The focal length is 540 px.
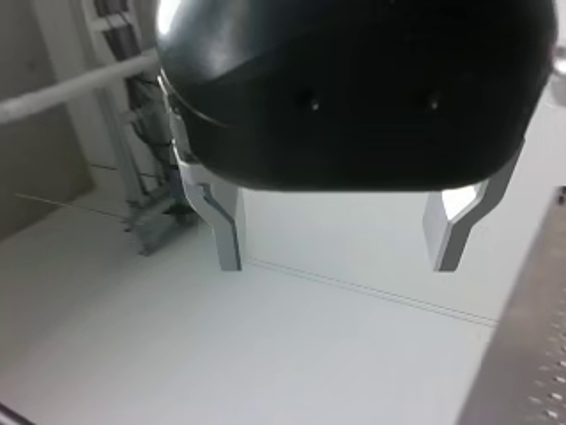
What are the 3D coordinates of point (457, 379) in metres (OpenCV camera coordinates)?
(0.449, 0.431, 1.374)

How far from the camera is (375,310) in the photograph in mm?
1650

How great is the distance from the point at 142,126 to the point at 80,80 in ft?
1.123

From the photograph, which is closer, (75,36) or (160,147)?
(160,147)

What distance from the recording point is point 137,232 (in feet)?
6.752

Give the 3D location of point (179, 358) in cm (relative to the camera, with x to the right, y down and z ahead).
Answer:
(-30.3, 42.8, 157.8)

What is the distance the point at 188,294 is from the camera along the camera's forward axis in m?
1.845

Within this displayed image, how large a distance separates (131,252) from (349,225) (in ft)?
3.170

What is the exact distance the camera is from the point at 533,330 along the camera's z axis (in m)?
0.499

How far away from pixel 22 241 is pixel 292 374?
150.0 cm

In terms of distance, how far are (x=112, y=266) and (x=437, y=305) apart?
1217 millimetres

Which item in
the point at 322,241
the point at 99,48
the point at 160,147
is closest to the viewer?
the point at 322,241

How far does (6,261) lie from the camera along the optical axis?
222.2cm

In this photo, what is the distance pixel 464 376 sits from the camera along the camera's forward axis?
1379 mm

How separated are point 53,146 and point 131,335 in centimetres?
130.2

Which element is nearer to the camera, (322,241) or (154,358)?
(154,358)

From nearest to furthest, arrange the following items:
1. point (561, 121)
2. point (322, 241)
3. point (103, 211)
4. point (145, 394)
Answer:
point (561, 121), point (145, 394), point (322, 241), point (103, 211)

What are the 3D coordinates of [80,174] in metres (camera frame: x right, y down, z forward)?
(-1.020, -0.191, 2.747)

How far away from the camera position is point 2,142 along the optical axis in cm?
238.8

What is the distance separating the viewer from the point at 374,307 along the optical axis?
1.663 metres

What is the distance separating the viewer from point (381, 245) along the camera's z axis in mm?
1602

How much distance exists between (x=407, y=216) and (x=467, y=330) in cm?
36.9

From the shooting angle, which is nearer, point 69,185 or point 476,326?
point 476,326
